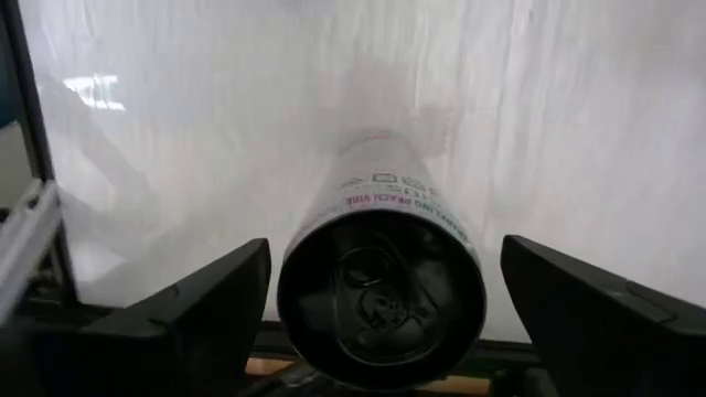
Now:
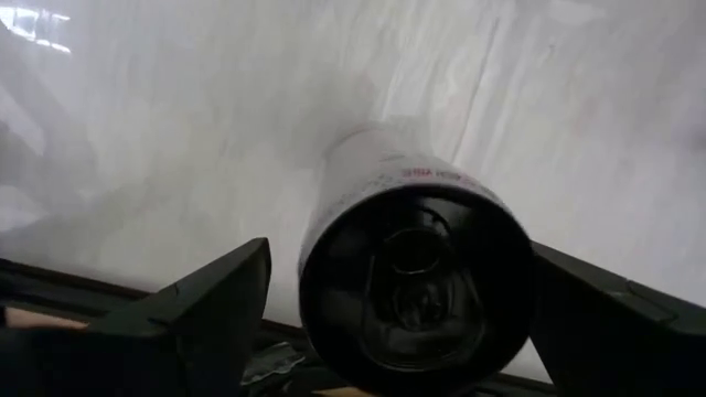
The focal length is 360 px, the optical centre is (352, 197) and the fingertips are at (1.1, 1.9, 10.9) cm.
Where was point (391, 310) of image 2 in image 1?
[356, 314]
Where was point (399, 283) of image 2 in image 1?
[359, 292]
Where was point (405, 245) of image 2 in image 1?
[358, 262]
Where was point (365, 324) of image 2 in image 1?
[342, 328]
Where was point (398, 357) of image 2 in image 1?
[374, 353]
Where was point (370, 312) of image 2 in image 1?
[344, 317]
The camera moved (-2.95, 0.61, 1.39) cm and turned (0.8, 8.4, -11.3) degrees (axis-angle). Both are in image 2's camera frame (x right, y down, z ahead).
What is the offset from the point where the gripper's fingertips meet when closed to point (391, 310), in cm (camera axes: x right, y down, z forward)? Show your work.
Same point in image 1: (356, 314)
Lens distortion: small
Without the rotation = (356, 314) rotated by (-0.8, -8.4, 11.3) degrees = (279, 314)
Parallax in x = 279 - 391 = -112 px
Pixels from centre = 279 - 352 = -73 px
Depth = (focal length × move right - pixels from centre × move ahead) / parallax = (360 × (-2.95) - (-73) × 1.39) / (-112) = (-1062 - (-101.47)) / (-112) = -960.53 / (-112) = 8.6 cm
Right of the camera = (x - centre x) × depth / focal length = (391 - 352) × 8.6 / 360 = 0.9 cm
Down from the camera = (y - centre y) × depth / focal length = (310 - 197) × 8.6 / 360 = 2.7 cm
Offset = (right, down, depth) - fingertips = (0.9, 2.7, 8.6) - (1.1, 1.9, 10.9) = (-0.2, 0.8, -2.3) cm
Between the fingers? maybe
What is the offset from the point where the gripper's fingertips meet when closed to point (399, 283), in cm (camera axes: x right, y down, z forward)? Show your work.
Same point in image 1: (359, 292)
Lens distortion: small
Without the rotation = (359, 292) rotated by (-0.8, -8.4, 11.3) degrees = (287, 293)
Parallax in x = 287 - 399 = -112 px
Pixels from centre = 287 - 352 = -65 px
Depth = (focal length × move right - pixels from centre × move ahead) / parallax = (360 × (-2.95) - (-65) × 1.39) / (-112) = (-1062 - (-90.35)) / (-112) = -971.65 / (-112) = 8.7 cm
Right of the camera = (x - centre x) × depth / focal length = (399 - 352) × 8.7 / 360 = 1.1 cm
Down from the camera = (y - centre y) × depth / focal length = (283 - 197) × 8.7 / 360 = 2.1 cm
Offset = (right, down, depth) - fingertips = (1.1, 2.1, 8.7) - (1.1, 1.9, 10.9) = (0.0, 0.2, -2.2) cm
Between the fingers? yes
